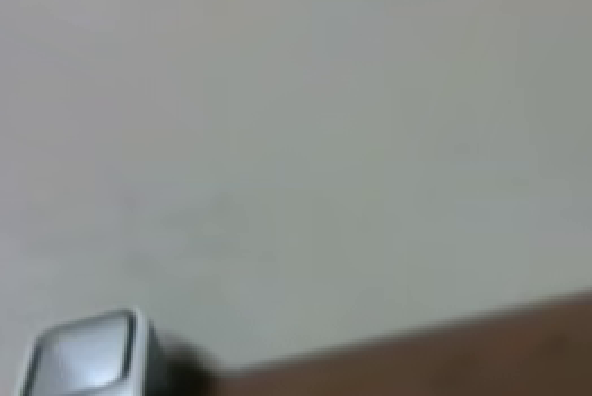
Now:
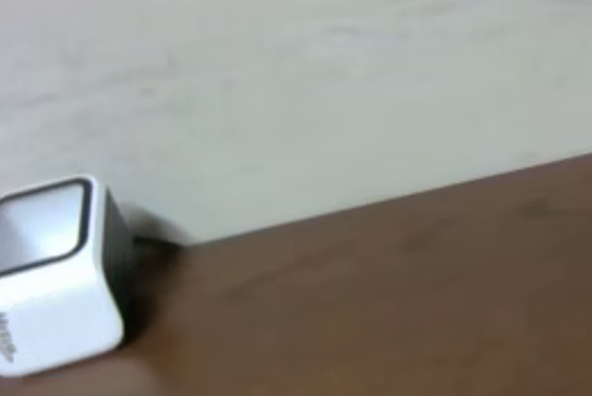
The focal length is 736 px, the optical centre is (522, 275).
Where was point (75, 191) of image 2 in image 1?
[121, 322]
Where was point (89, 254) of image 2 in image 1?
[130, 384]
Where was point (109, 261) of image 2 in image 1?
[148, 391]
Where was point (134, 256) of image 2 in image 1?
[170, 386]
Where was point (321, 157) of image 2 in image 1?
[352, 290]
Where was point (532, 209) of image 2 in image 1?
[553, 343]
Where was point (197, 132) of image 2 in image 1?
[237, 267]
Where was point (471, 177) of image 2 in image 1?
[494, 310]
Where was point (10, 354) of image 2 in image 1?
out of view
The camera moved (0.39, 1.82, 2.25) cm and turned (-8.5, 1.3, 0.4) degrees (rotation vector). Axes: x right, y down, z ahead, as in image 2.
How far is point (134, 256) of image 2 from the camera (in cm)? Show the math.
Match in image 1: (170, 386)
Lens distortion: small
Without the rotation = (170, 386) rotated by (8.5, -1.3, -0.4) degrees = (154, 279)
Disparity in y = 279 - 256 = 23 px
Pixels from centre = 279 - 275 = 4 px
Depth = (focal length * move down - pixels from centre * move ahead) / disparity = (736 * 1.82 - 4 * 2.25) / 23 = (1339.52 - 9) / 23 = 1330.52 / 23 = 57.8 cm
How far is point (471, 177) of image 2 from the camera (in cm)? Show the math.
Match in image 1: (494, 310)
Lens distortion: small
Without the rotation = (494, 310) rotated by (8.5, -1.3, -0.4) degrees = (477, 201)
Disparity in y = 201 - 177 = 24 px
Pixels from centre = 201 - 275 = -74 px
Depth = (focal length * move down - pixels from centre * move ahead) / disparity = (736 * 1.82 - (-74) * 2.25) / 24 = (1339.52 - (-166.5)) / 24 = 1506.02 / 24 = 62.8 cm
